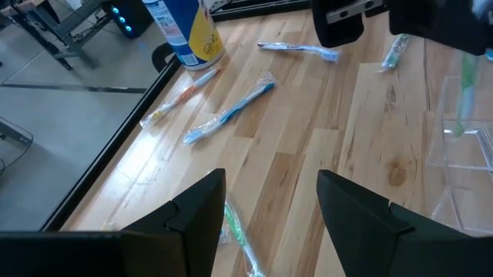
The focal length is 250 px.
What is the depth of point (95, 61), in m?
3.302
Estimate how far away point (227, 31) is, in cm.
64.0
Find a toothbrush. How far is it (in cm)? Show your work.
Pixel: (208, 128)
Edges: (184, 142), (274, 85)
Size in pixels = √((274 − 184)² + (142 − 85)²) = 107 px
True size ≈ 18.8 cm
Depth = focal length × true size / size in pixels = 250 × 18.8 / 107 = 43.9 cm
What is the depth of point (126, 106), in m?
2.379
